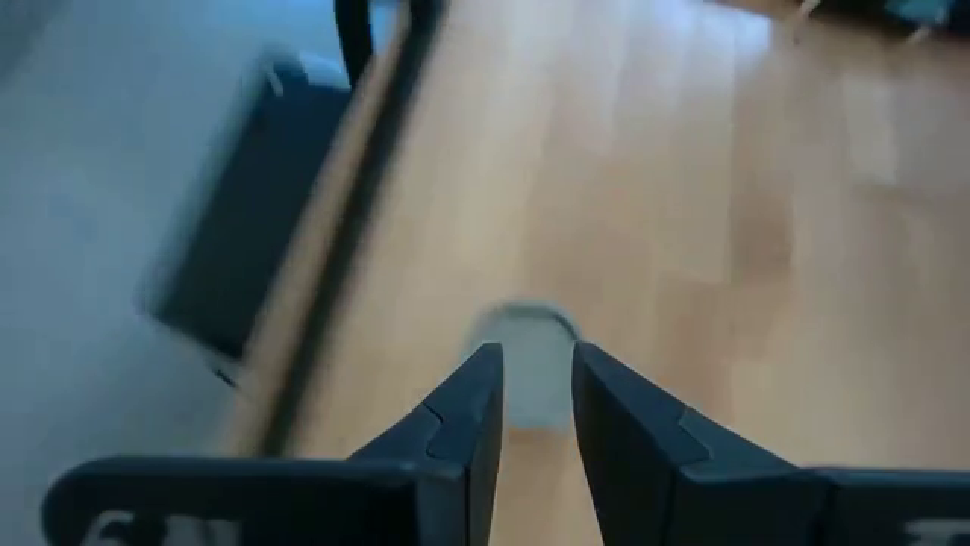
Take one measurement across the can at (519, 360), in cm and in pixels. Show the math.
Actual size ≈ 6.1 cm
Endpoints: (513, 426), (525, 304)
Size in the image = √((525 - 513)² + (426 - 304)²) = 123 px
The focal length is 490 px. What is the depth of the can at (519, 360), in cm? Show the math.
Depth = focal length · actual size / size in the image = 490 · 6.1 / 123 = 24.3 cm
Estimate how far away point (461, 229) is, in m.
0.330
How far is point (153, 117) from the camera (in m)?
1.291
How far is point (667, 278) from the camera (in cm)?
33.4
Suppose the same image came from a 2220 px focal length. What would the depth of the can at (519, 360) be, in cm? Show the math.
Depth = focal length · actual size / size in the image = 2220 · 6.1 / 123 = 110.1 cm
